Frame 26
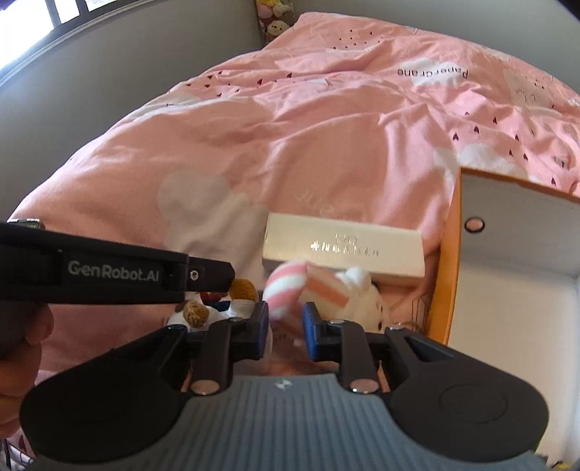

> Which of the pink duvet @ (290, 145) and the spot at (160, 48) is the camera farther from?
the spot at (160, 48)
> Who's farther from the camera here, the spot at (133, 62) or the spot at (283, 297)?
the spot at (133, 62)
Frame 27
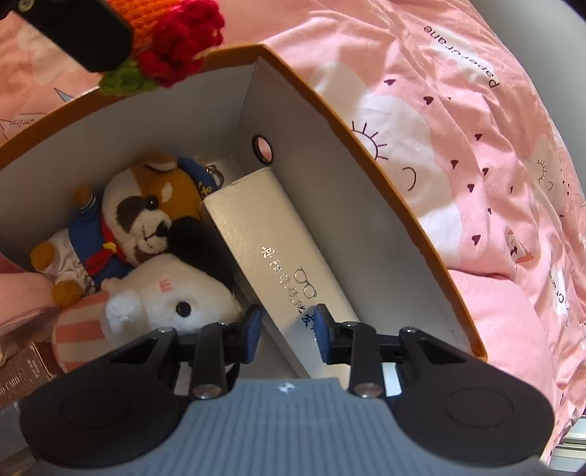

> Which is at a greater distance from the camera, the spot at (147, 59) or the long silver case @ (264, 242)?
the long silver case @ (264, 242)
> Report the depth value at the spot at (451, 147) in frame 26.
32.3 centimetres
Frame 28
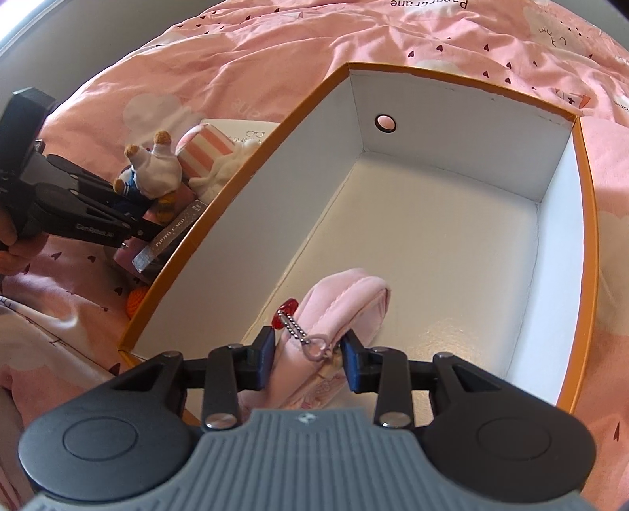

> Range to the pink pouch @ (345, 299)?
13.7 centimetres
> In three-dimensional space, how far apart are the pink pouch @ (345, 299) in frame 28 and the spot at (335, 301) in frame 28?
0.5 centimetres
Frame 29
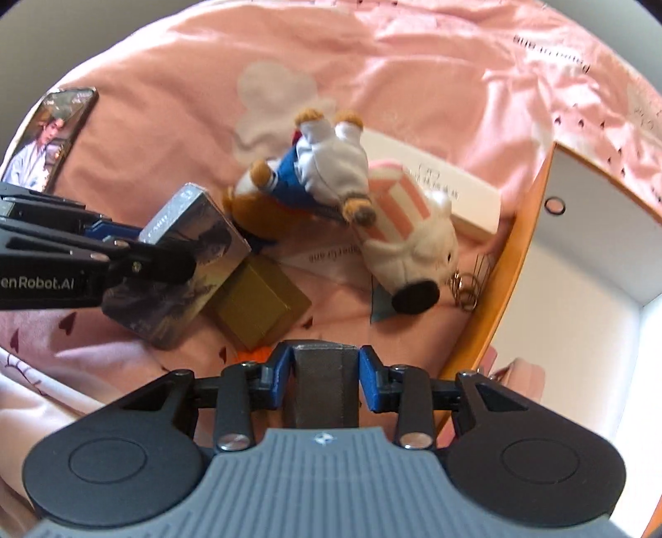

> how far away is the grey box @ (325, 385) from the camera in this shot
12.5 centimetres
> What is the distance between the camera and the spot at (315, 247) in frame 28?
28.8 centimetres
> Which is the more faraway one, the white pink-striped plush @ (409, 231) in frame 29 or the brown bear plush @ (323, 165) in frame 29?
the white pink-striped plush
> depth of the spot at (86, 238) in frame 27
13.3 centimetres
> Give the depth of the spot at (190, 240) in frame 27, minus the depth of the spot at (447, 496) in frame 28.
10.8 centimetres
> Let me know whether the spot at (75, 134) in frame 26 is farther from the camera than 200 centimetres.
no
